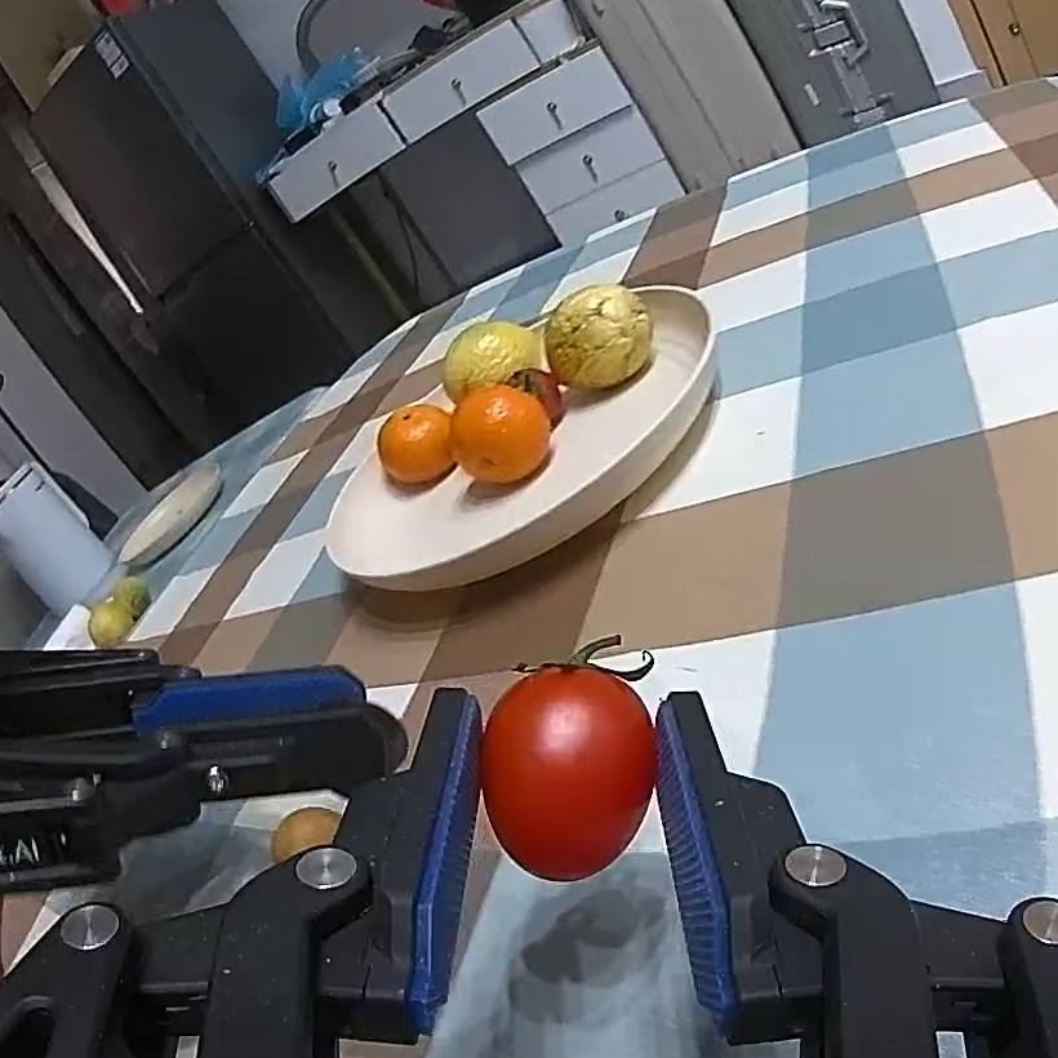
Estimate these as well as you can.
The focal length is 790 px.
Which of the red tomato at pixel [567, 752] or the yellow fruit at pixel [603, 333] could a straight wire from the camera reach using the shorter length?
the red tomato
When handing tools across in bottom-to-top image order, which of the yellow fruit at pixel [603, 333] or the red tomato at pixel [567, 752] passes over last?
the yellow fruit
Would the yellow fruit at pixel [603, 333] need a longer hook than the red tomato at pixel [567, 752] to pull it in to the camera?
yes
